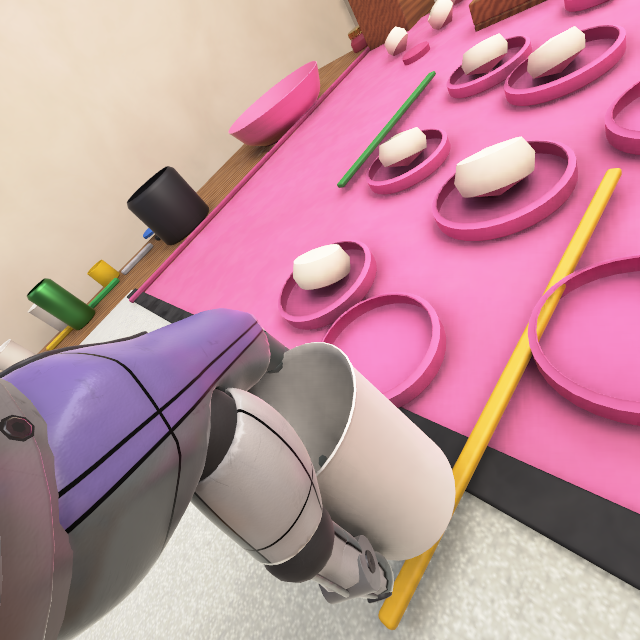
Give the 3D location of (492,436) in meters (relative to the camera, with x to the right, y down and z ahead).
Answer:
(0.107, 0.072, 0.226)

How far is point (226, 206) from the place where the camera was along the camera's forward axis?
903mm

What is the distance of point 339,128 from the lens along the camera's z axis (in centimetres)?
79.4

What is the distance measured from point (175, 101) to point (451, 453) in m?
1.495

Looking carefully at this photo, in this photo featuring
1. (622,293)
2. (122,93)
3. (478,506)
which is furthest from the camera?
(122,93)

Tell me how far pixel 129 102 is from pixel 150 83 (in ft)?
0.337

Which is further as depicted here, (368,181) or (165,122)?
(165,122)

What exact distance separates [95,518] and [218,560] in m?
0.279

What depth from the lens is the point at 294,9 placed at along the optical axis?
4.976 ft

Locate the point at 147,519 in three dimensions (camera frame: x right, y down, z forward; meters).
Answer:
(-0.028, 0.033, 0.060)

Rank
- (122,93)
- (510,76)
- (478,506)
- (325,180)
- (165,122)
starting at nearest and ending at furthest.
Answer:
1. (478,506)
2. (510,76)
3. (325,180)
4. (122,93)
5. (165,122)

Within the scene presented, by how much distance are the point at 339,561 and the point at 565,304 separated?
228 millimetres

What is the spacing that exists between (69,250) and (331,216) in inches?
41.14

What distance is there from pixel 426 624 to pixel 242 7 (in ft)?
6.005

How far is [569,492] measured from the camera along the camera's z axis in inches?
7.30

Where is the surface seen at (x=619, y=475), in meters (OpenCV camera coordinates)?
(0.149, 0.077, 0.182)

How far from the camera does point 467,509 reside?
0.209 m

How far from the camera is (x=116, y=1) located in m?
1.144

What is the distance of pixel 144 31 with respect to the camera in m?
1.204

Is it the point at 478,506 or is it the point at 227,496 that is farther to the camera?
the point at 478,506

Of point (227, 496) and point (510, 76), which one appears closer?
point (227, 496)

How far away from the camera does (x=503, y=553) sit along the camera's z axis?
0.188m

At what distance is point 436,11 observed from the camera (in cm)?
80.9
